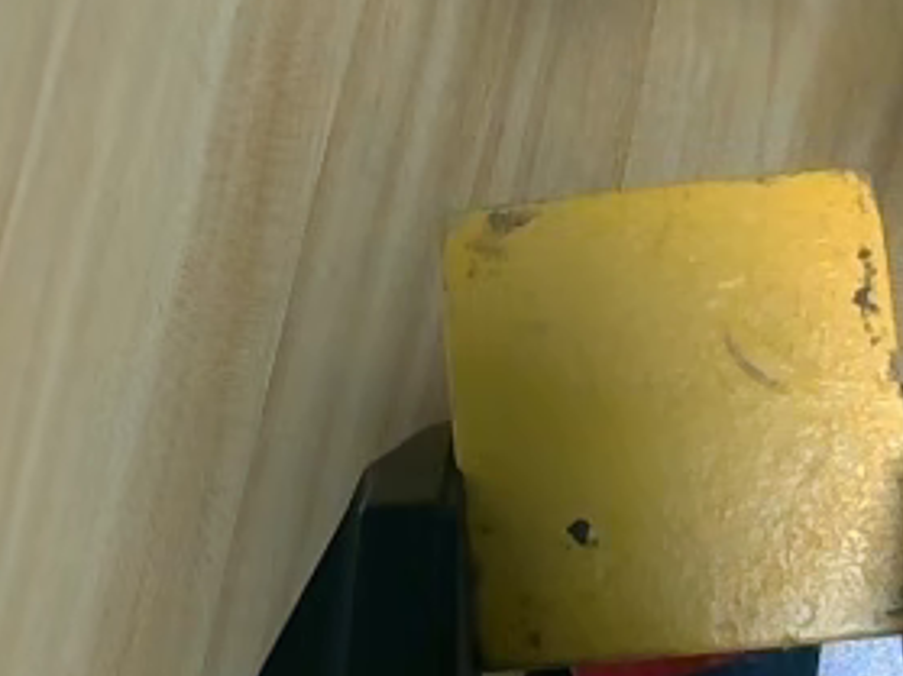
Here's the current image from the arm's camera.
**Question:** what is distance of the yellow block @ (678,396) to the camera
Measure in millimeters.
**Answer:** approximately 112 millimeters

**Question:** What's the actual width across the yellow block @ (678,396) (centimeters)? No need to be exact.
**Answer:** approximately 4 centimeters

